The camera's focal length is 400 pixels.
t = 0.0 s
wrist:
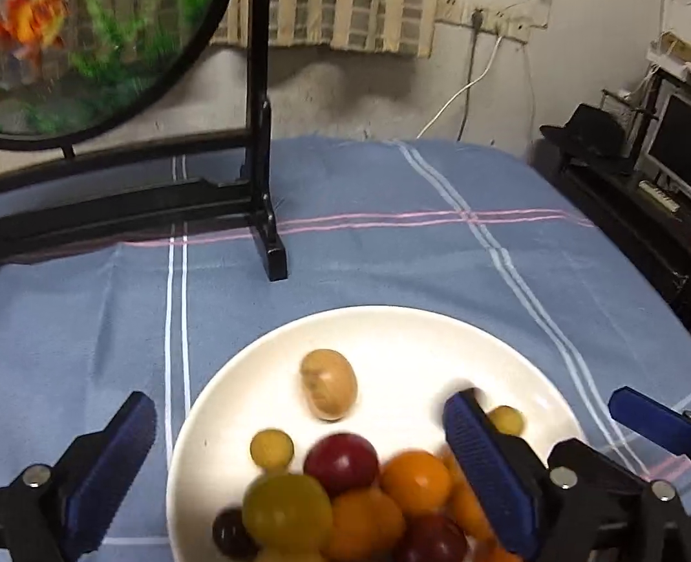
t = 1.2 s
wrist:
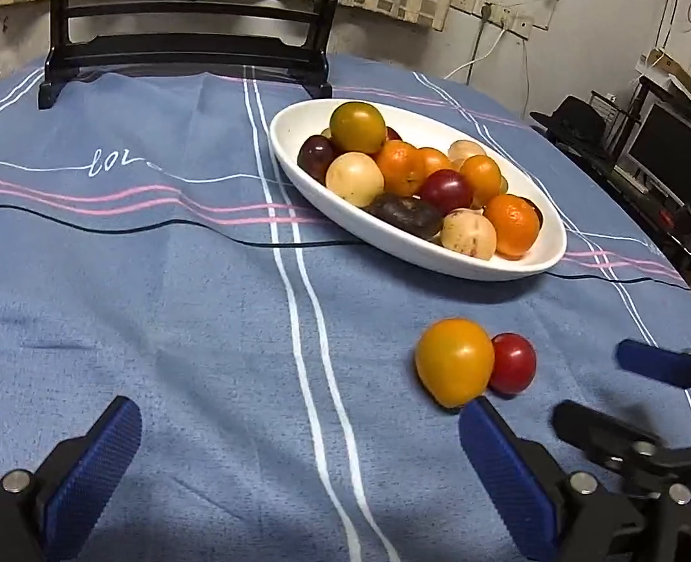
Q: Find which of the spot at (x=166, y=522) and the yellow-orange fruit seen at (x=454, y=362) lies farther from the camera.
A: yellow-orange fruit seen at (x=454, y=362)
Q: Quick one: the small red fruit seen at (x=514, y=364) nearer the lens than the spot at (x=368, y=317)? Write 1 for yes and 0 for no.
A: 1
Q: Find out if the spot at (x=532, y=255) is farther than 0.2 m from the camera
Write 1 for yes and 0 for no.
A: 1
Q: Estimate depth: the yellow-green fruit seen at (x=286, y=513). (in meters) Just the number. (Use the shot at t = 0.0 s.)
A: 0.14
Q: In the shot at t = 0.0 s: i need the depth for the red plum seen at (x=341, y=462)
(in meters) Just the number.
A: 0.18
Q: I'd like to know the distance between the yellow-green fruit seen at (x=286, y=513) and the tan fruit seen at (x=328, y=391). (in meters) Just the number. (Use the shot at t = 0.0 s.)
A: 0.09
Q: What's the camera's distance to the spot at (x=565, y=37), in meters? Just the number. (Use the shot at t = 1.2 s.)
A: 1.11
